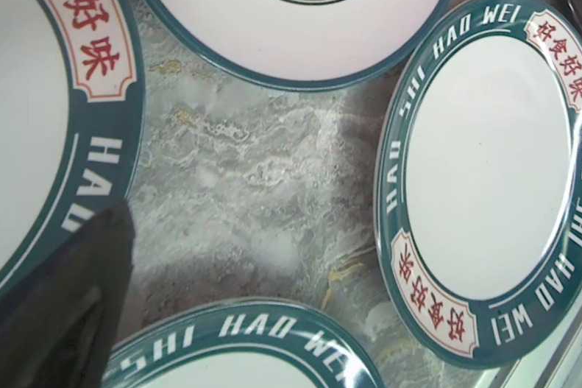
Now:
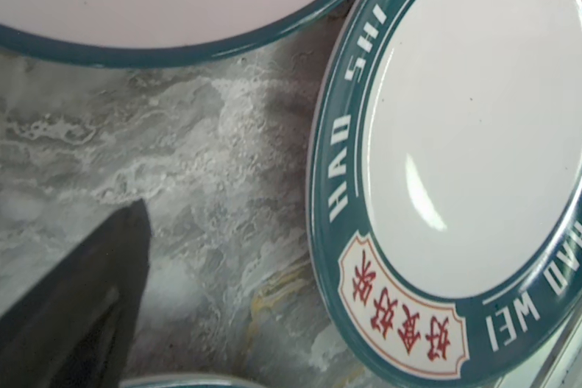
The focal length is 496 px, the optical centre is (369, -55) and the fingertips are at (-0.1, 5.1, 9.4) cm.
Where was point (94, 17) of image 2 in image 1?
[262, 57]
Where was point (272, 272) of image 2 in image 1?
[343, 254]
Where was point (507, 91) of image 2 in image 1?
[505, 141]
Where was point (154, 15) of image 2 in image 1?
[291, 60]
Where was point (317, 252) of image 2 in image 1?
[380, 231]
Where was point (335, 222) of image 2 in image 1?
[389, 216]
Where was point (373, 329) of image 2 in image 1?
[412, 302]
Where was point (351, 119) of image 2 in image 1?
[400, 144]
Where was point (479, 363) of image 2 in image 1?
[486, 351]
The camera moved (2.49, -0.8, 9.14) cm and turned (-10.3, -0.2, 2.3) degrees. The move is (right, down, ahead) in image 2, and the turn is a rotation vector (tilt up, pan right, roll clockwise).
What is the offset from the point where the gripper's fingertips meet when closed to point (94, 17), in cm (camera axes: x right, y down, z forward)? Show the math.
Same point in image 1: (262, 57)
Lens distortion: small
With the camera's turn undone = (262, 57) rotated by (10.3, 0.2, -2.3) degrees = (269, -30)
Shift in x = 269 - 94 = 175 px
Pixels from centre = 269 - 369 = -100 px
Depth = (focal length * move right - pixels from centre * move ahead) / shift = (496 * 2.49 - (-100) * 9.14) / 175 = (1235.04 - (-914)) / 175 = 2149.04 / 175 = 12.3 cm
Right of the camera = (x - centre x) * depth / focal length = (94 - 369) * 12.3 / 496 = -6.8 cm
Down from the camera = (y - centre y) * depth / focal length = (17 - (-55)) * 12.3 / 496 = 1.8 cm
From the fingertips = (right, down, depth) - fingertips = (-6.8, 1.8, 12.3) - (-0.1, 5.1, 9.4) = (-6.7, -3.3, 2.9) cm
Would the fingertips close on that exact spot? no
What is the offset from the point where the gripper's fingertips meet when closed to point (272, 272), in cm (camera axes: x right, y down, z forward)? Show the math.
Same point in image 1: (343, 254)
Lens distortion: small
With the camera's turn undone = (343, 254) rotated by (10.3, 0.2, -2.3) degrees = (357, 142)
Shift in y = 142 - 272 = -130 px
Pixels from centre = 142 - (-55) = 197 px
Depth = (focal length * move down - pixels from centre * move ahead) / shift = (496 * (-0.8) - 197 * 9.14) / (-130) = (-396.8 - 1800.58) / (-130) = -2197.38 / (-130) = 16.9 cm
Right of the camera: about -3.3 cm
Down from the camera: about 10.4 cm
From the fingertips = (right, down, depth) - fingertips = (-3.3, 10.4, 16.9) - (-0.1, 5.1, 9.4) = (-3.2, 5.3, 7.5) cm
Would the fingertips close on that exact spot? no
